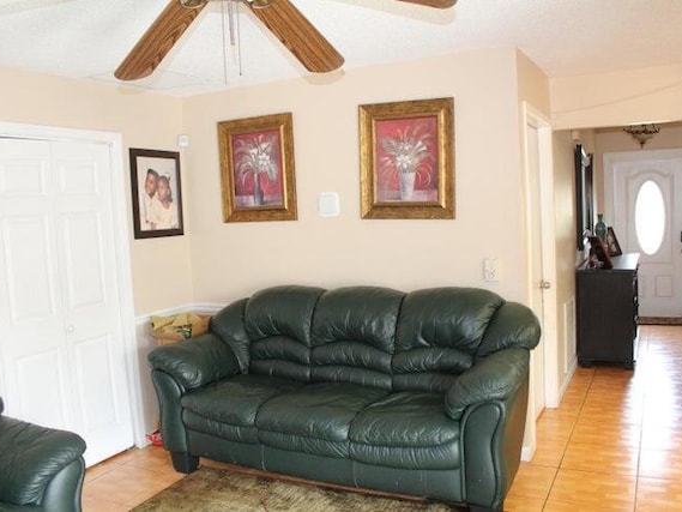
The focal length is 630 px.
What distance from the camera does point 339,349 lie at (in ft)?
12.3

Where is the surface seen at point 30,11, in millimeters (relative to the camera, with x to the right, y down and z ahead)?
(-1272, -1002, 2598)

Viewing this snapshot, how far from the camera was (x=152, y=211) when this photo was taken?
4384mm

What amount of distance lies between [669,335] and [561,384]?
8.20 feet

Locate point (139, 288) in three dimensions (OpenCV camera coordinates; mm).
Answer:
(-1358, 218, 4271)

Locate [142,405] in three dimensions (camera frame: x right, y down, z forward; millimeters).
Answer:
(-1339, 1009, 4263)

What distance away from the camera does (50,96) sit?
12.1 feet

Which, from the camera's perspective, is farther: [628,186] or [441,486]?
[628,186]

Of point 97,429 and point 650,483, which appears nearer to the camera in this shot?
point 650,483

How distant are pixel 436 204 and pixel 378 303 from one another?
0.69 m

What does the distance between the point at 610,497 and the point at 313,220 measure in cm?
237

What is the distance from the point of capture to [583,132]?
6.56 m

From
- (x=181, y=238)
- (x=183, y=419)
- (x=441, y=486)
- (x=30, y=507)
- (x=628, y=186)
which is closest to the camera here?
(x=30, y=507)

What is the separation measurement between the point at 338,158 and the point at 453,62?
3.05 feet

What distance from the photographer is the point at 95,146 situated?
3973 mm

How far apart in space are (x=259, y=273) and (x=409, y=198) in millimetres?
1272

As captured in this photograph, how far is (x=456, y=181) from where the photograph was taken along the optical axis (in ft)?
12.2

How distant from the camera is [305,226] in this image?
4.27 meters

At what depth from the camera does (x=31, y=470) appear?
8.18ft

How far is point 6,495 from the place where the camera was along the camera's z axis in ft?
8.19

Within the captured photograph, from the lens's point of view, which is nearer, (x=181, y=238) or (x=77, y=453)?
(x=77, y=453)

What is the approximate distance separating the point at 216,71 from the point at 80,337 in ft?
6.00

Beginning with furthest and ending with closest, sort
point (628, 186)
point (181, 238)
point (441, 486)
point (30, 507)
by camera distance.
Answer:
point (628, 186), point (181, 238), point (441, 486), point (30, 507)
